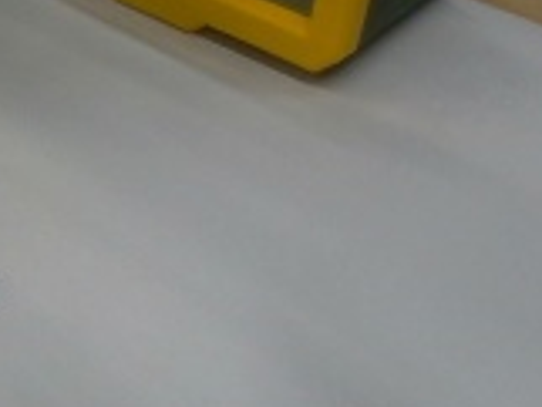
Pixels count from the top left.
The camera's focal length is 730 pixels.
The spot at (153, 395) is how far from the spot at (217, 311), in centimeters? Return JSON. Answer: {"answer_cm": 3}
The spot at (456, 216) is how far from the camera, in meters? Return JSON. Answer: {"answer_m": 0.27}
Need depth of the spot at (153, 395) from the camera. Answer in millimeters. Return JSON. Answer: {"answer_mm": 192}
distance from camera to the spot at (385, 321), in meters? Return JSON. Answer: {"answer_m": 0.22}
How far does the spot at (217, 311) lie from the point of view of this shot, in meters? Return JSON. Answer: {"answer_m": 0.22}
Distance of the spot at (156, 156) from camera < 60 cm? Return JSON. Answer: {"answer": true}
